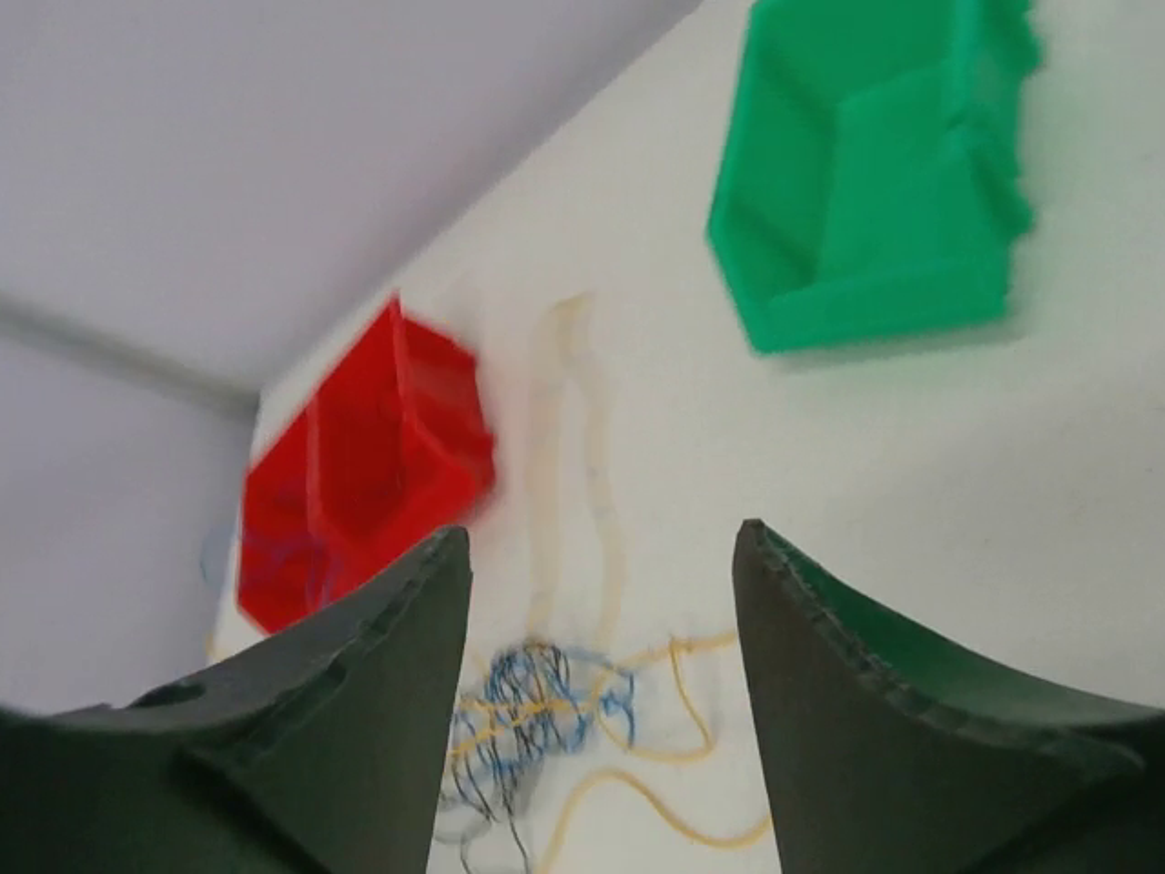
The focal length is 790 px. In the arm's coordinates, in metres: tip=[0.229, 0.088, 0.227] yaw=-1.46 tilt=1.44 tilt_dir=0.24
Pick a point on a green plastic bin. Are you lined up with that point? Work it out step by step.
Green plastic bin: pixel (871, 217)
Going straight down, the gripper lands at: (1032, 694)
Gap right in the picture: about -0.016 m
Gap up in the picture: about 0.239 m
Picture right, in the arm's axes = (cos(yaw), sin(yaw)) = (cos(-1.46), sin(-1.46)) = (0.111, -0.994)
Picture up, in the arm's axes = (-sin(yaw), cos(yaw)) = (0.994, 0.111)
Move = gap right * picture right + gap up * picture up = -0.016 * (0.111, -0.994) + 0.239 * (0.994, 0.111) = (0.236, 0.042) m
Goal = tip + move = (0.229, 0.088) + (0.236, 0.042) = (0.465, 0.130) m
Distance to move = sqrt(0.236^2 + 0.042^2) = 0.240 m
Lined up (within 0.02 m)? 0.240 >= 0.02, so no
